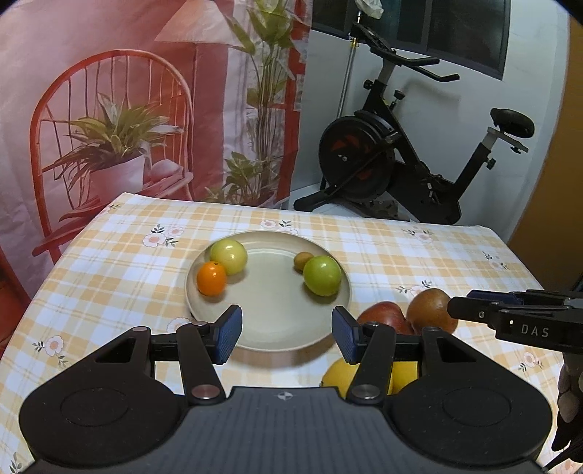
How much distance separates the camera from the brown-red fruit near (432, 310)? It's 26.7 centimetres away.
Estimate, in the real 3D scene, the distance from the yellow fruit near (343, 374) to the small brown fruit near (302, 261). My estimate is 17.4 centimetres.
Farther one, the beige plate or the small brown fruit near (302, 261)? Looks like the small brown fruit.
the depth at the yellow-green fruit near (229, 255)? 32.5 centimetres.
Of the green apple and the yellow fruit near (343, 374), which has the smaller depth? The yellow fruit is closer to the camera.
